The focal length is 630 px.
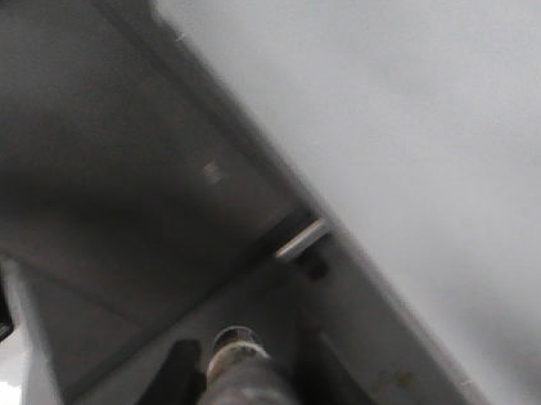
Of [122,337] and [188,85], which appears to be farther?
[122,337]

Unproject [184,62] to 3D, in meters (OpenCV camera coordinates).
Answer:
(-0.122, -0.199, 0.897)

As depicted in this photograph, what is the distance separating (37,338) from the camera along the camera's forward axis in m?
0.506

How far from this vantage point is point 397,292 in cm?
44.3

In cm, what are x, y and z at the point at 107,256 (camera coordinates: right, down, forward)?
(-28.9, 9.6, 110.7)

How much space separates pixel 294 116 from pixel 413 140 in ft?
0.537

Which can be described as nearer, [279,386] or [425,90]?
[279,386]

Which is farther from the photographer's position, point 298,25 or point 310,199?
point 310,199

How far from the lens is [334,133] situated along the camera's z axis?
1.491 ft

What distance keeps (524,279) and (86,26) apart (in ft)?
2.164

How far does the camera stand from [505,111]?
0.286 m

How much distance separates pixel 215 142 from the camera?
3.344 ft

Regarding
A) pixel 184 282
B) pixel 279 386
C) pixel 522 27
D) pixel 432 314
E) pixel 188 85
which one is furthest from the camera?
pixel 184 282

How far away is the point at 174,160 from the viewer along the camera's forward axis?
1.010m

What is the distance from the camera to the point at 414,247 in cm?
40.1

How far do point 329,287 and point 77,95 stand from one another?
62.8cm

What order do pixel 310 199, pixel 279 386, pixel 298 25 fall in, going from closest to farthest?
1. pixel 279 386
2. pixel 298 25
3. pixel 310 199

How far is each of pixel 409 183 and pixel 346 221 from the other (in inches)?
4.35

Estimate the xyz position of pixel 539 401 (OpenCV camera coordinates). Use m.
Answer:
(0.136, 0.101, 0.329)

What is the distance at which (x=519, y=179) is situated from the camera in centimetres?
29.0

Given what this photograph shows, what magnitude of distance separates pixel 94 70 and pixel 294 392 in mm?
818

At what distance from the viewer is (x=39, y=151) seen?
890mm

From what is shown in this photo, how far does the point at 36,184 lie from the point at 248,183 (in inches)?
14.36
